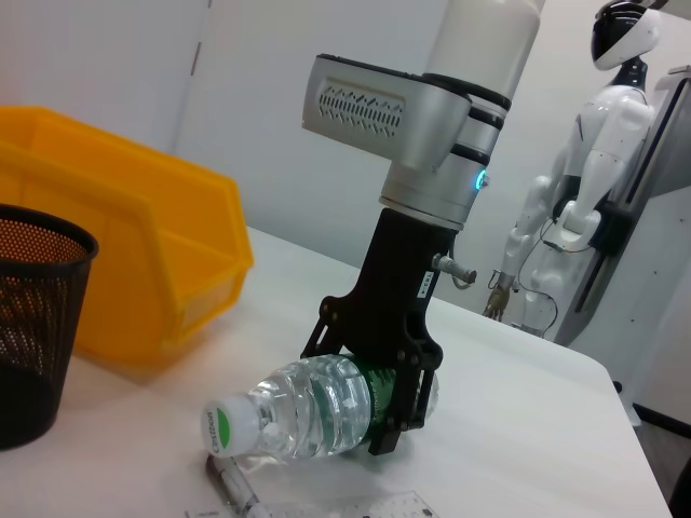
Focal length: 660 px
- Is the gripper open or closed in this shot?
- Partly open, around a bottle
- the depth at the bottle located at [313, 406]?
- 36.7cm.
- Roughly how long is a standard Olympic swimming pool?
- 50 metres
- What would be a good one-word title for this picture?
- Robotics
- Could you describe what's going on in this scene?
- A robot arm with a black gripper reaches down over a white table, its jaws around something lying there. Containers stand off to the left, and a white humanoid-looking robot is visible in the background on the right.
